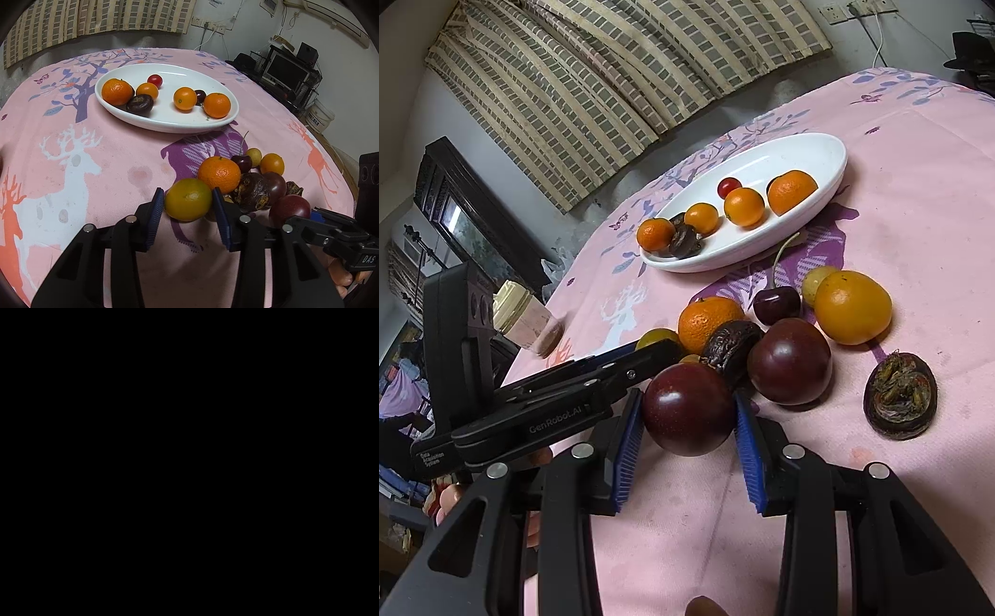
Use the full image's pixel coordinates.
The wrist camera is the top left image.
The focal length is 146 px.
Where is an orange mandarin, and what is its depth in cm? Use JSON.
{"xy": [219, 174], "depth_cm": 13.0}
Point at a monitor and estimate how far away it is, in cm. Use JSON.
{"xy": [288, 71], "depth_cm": 100.2}
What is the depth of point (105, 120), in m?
0.178
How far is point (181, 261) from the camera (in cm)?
10.0
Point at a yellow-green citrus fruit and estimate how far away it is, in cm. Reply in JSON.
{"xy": [188, 199], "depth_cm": 10.9}
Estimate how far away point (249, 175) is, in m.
0.137
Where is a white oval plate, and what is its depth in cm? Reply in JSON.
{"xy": [213, 81], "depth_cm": 30.2}
